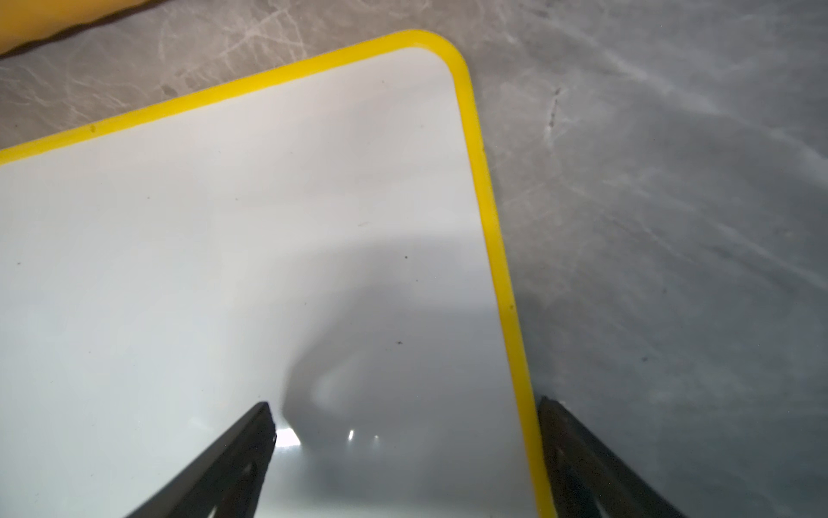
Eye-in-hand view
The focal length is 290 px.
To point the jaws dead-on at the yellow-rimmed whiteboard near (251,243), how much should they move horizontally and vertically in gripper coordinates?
Left 0.059 m, then up 0.042 m
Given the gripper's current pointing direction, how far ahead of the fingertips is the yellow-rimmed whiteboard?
0.036 m
